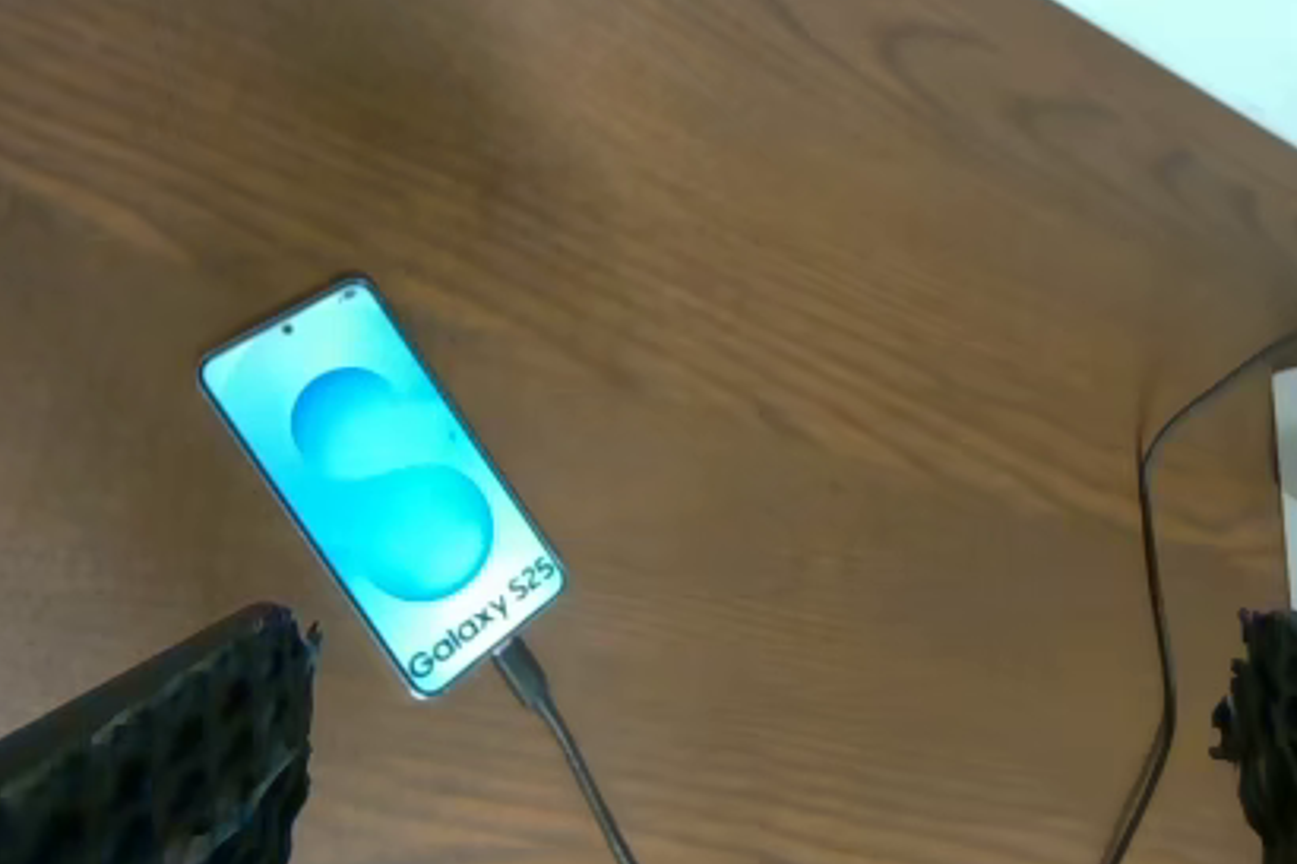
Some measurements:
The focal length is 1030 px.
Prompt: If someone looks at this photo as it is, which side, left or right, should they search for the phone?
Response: Left.

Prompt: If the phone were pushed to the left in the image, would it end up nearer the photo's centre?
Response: No.

